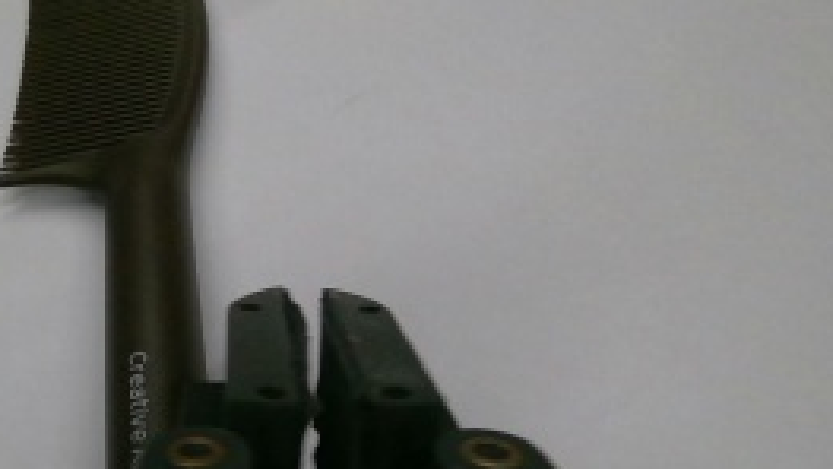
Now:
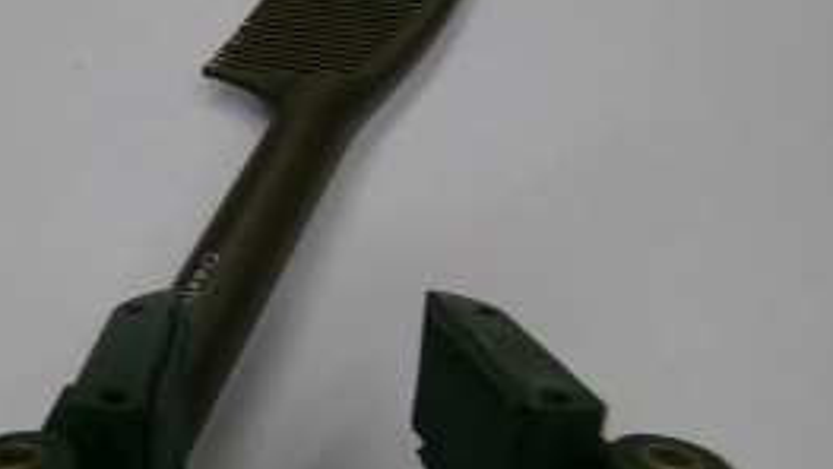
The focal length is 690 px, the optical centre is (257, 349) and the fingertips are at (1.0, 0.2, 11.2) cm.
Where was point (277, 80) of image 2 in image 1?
[84, 163]
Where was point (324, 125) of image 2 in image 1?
[164, 183]
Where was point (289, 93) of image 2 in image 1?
[108, 169]
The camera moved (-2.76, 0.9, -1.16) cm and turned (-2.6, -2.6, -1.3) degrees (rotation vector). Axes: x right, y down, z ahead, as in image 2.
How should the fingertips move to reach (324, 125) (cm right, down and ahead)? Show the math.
Same point in image 1: (164, 183)
Lens distortion: small
Corrected for the turn = (164, 183) rotated by (2.6, 2.6, 1.3) degrees = (199, 149)
Parallax in x = 199 - 324 = -125 px
Pixels from centre = 199 - 257 = -58 px
Depth = (focal length · move right - pixels from centre · move ahead) / parallax = (690 · (-2.76) - (-58) · (-1.16)) / (-125) = (-1904.4 - 67.28) / (-125) = -1971.68 / (-125) = 15.8 cm
Right of the camera = (x - centre x) · depth / focal length = (324 - 257) · 15.8 / 690 = 1.5 cm
Down from the camera = (y - centre y) · depth / focal length = (125 - 349) · 15.8 / 690 = -5.1 cm
Offset = (right, down, depth) - fingertips = (1.5, -5.1, 15.8) - (1.0, 0.2, 11.2) = (0.5, -5.3, 4.6) cm
Would the fingertips close on that exact spot? no
